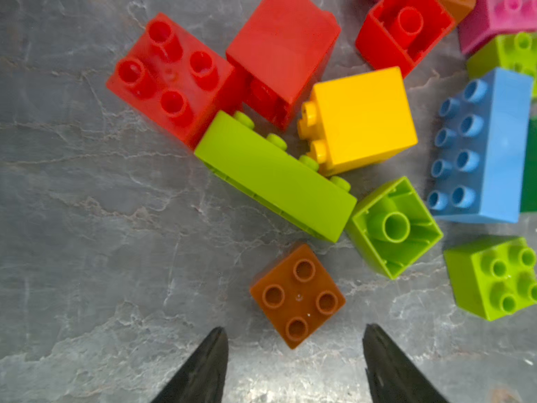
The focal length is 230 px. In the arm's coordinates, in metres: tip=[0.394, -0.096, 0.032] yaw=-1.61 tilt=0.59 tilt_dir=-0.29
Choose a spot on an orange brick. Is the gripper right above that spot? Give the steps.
Orange brick: at (297, 295)
Going straight down, the gripper lands at: (292, 339)
Error right in the image ≈ 0.001 m
Error up in the image ≈ 0.017 m
Image right, in the arm's axes = (cos(yaw), sin(yaw)) = (cos(-1.61), sin(-1.61)) = (-0.039, -0.999)
Image up, in the arm's axes = (-sin(yaw), cos(yaw)) = (0.999, -0.039)
Move = error right × image right + error up × image up = 0.001 × (-0.039, -0.999) + 0.017 × (0.999, -0.039) = (0.017, -0.002) m
Goal = tip + move = (0.394, -0.096) + (0.017, -0.002) = (0.411, -0.098) m
Length of the move = √(0.017² + (-0.002)²) = 0.017 m
Lined up (within 0.02 m)? 0.017 < 0.02, so yes
